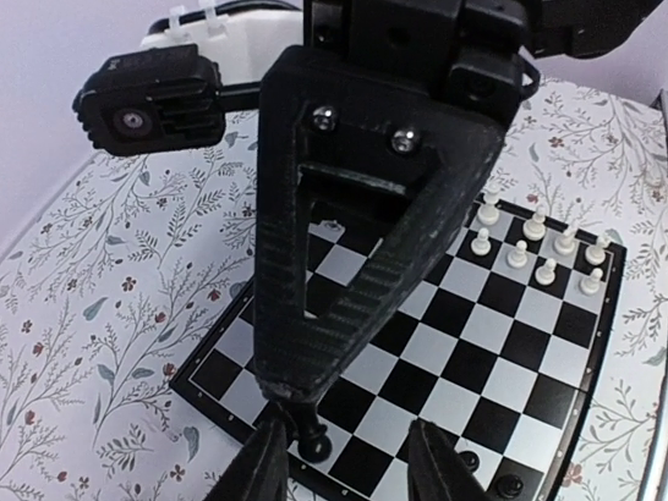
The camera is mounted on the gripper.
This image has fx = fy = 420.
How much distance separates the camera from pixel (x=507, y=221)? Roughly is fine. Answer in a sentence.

The depth at pixel (x=507, y=221) is 34cm.

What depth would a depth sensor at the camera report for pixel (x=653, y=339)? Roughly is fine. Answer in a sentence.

From the lens, pixel (x=653, y=339) is about 27cm away.

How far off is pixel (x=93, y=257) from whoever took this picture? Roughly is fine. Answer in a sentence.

Seen from the camera, pixel (x=93, y=257) lies at a depth of 41cm.

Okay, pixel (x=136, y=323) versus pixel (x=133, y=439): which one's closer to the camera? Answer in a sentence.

Looking at pixel (x=136, y=323) and pixel (x=133, y=439), what sits nearer the lens is pixel (x=133, y=439).

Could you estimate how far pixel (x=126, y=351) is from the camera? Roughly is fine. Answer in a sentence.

Measured from the camera, pixel (x=126, y=351) is 34cm away.

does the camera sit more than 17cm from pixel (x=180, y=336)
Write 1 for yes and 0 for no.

1

